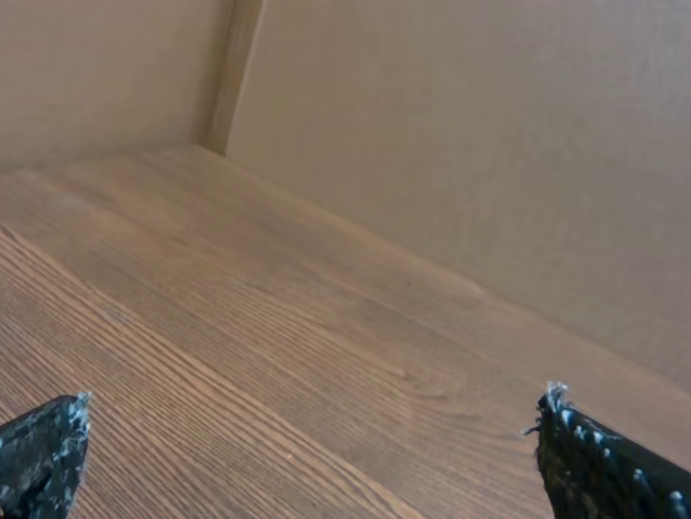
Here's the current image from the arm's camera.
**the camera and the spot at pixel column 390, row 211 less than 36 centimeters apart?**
no

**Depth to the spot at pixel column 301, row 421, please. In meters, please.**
0.328 meters

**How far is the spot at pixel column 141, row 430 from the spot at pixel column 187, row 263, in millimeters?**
204 millimeters

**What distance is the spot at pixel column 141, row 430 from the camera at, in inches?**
11.0 inches

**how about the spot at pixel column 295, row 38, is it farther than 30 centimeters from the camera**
yes

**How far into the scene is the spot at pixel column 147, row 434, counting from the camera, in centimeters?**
27.9 centimeters

